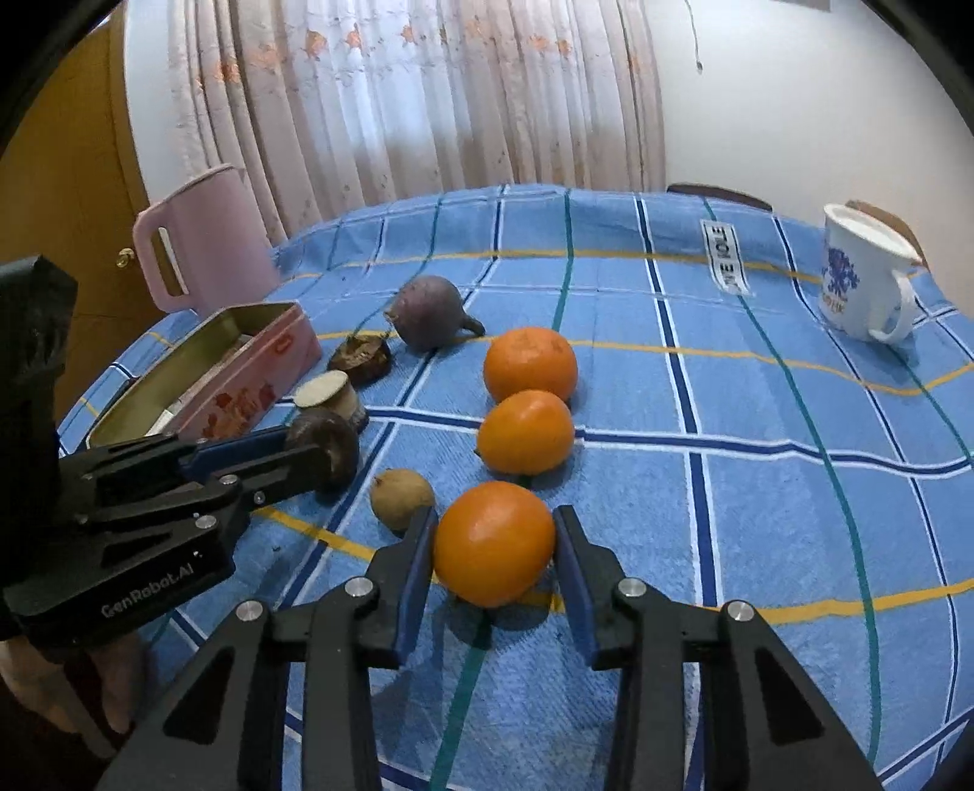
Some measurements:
For the oval orange fruit at (x=495, y=536), the width is 3.3 centimeters.
A grasp on the purple fruit at (x=427, y=314) requires a jaw opening of about 4.5 centimeters.
Of the two, the small brown fruit at (x=397, y=493) and the purple fruit at (x=427, y=314), the farther is the purple fruit.
The real-world distance between the purple fruit at (x=427, y=314) and the oval orange fruit at (x=495, y=536) is approximately 16.3 centimeters.
